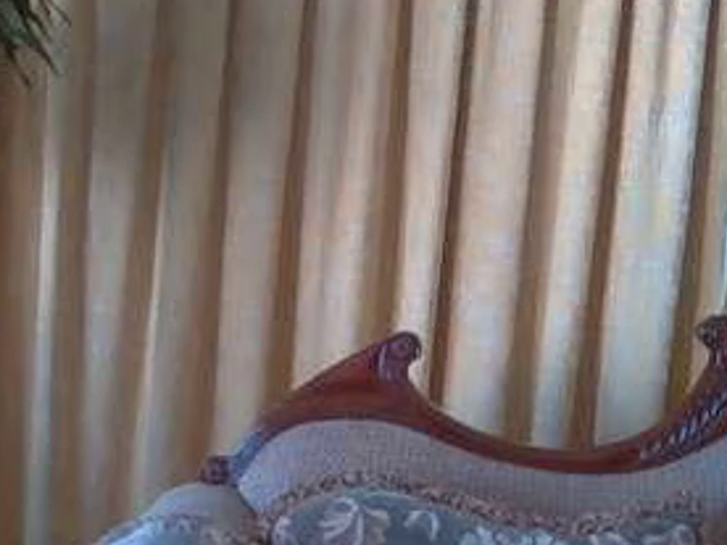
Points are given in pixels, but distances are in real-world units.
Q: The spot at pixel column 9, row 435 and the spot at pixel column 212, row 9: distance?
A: 1.11 m
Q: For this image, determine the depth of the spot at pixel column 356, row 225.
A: 2.39 m
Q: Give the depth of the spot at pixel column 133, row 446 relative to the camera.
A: 2.47 m
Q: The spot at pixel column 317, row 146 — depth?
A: 2.41 m
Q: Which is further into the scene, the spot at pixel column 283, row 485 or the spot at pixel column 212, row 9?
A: the spot at pixel column 212, row 9
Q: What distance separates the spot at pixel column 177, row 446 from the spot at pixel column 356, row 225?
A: 0.68 m
